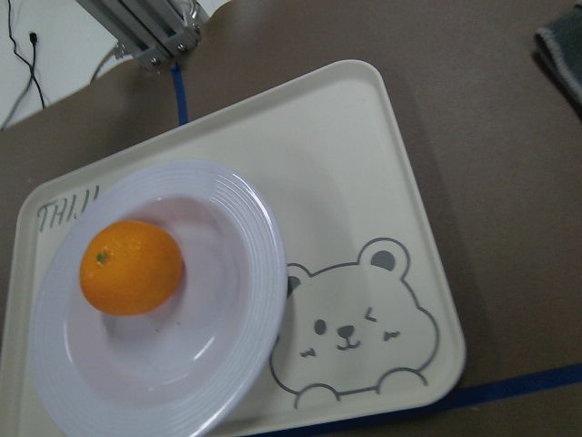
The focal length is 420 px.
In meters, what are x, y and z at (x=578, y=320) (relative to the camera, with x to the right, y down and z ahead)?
(0.167, 0.060, 0.242)

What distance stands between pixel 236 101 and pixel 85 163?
6.95 inches

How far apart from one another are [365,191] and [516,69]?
13.9cm

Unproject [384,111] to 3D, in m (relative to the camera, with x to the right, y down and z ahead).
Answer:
(0.072, -0.082, 0.327)

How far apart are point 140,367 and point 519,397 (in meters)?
0.258

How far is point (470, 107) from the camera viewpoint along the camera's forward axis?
0.306 meters

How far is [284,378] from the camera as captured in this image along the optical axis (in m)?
0.289

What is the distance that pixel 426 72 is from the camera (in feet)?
1.077

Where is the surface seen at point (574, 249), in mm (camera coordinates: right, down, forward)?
(172, 20, 254)

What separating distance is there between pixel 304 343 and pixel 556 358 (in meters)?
0.152

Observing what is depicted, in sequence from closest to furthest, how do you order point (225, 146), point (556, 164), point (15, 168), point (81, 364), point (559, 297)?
1. point (559, 297)
2. point (556, 164)
3. point (81, 364)
4. point (225, 146)
5. point (15, 168)

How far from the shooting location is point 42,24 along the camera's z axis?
0.766m

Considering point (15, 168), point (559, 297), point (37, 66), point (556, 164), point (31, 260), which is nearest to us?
point (559, 297)

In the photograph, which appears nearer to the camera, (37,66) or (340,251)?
(340,251)

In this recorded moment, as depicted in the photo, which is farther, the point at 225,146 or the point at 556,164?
the point at 225,146

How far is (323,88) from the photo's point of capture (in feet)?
1.164

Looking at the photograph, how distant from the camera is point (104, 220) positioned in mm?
355

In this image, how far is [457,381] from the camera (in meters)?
0.252

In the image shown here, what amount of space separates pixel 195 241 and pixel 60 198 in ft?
0.613

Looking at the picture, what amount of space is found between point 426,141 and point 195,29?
26.7 cm

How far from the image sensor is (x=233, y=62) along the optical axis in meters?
0.406

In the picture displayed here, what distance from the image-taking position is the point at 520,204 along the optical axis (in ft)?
0.896
